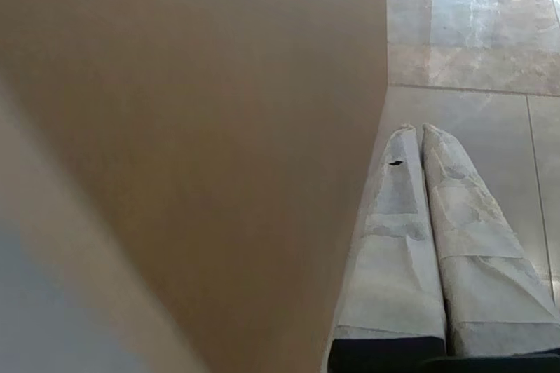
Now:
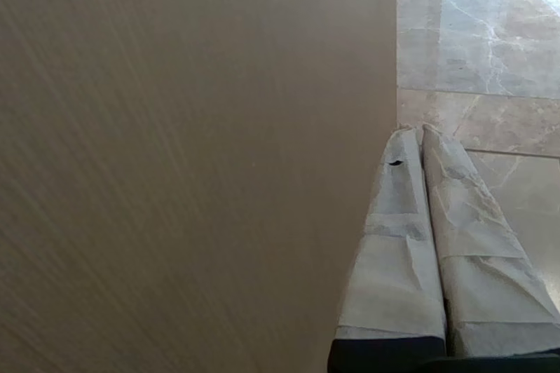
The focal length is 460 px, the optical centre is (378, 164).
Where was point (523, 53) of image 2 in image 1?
[500, 15]
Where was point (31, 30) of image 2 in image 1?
out of view
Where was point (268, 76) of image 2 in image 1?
out of view
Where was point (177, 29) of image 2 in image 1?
out of view
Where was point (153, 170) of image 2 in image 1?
out of view
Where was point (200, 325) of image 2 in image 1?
[270, 55]
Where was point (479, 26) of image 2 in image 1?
out of view
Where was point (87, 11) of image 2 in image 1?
out of view
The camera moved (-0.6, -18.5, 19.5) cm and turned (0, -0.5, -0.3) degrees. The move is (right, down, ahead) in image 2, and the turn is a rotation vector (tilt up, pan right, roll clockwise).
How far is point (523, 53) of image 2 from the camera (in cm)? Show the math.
In image 1: (500, 15)
Lens distortion: small
Without the rotation = (500, 15) rotated by (0, 0.5, 0.3) degrees = (505, 15)
Shift in y = 15 - 53 = -38 px
Pixels from centre = 15 - 164 = -149 px
Depth = (focal length * move down - pixels from centre * move ahead) / shift = (460 * (-18.5) - (-149) * 19.5) / (-38) = (-8510 - (-2905.5)) / (-38) = -5604.5 / (-38) = 147.5 cm
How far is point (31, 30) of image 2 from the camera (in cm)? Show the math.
In image 1: out of view, so can't triangulate
Estimated depth: about 12.5 cm
